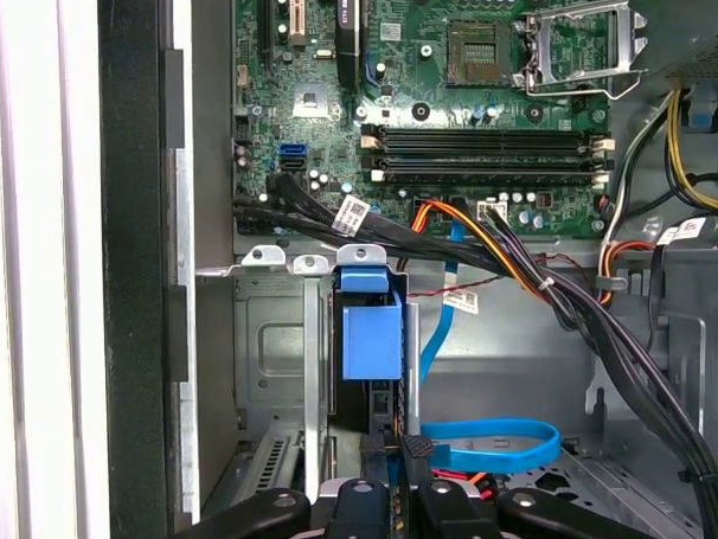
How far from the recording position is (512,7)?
307mm

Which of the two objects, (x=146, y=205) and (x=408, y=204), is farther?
(x=408, y=204)

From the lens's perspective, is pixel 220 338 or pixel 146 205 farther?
pixel 220 338

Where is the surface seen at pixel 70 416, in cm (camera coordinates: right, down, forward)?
(-20.0, 10.2, 32.4)

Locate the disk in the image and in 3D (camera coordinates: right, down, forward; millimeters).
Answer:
[372,329], at (5, 21, 167)

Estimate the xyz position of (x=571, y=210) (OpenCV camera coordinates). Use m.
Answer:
(0.142, -0.039, 0.311)

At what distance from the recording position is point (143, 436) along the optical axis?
0.149 metres

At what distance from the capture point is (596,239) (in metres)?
0.315

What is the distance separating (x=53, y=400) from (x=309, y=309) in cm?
26.0

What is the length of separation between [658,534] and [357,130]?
272 millimetres

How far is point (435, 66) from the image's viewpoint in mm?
307

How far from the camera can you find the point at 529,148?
30.3cm

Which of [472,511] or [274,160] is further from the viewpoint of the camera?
[274,160]

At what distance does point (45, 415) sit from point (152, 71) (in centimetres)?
28.6

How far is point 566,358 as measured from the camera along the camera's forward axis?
33.0 cm

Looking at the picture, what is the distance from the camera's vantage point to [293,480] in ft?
0.835

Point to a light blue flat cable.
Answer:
(497, 462)

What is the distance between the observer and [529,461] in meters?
0.163

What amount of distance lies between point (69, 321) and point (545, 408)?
339 millimetres
